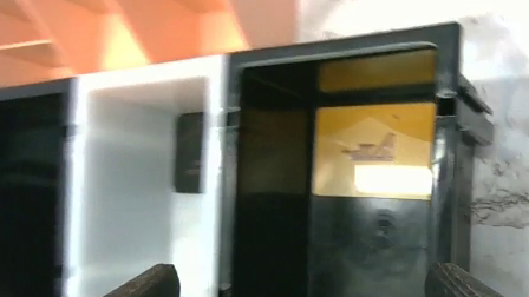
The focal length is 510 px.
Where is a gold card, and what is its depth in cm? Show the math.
Location: (372, 138)
Opposite edges: (372, 197), (374, 106)
Size in the image = √((374 - 372)² + (197 - 106)²) = 91 px
True size ≈ 5.4 cm
Depth = focal length × true size / size in the image = 510 × 5.4 / 91 = 30.3 cm
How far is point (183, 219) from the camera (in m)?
0.373
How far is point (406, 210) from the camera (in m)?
0.291
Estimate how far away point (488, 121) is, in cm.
26.5
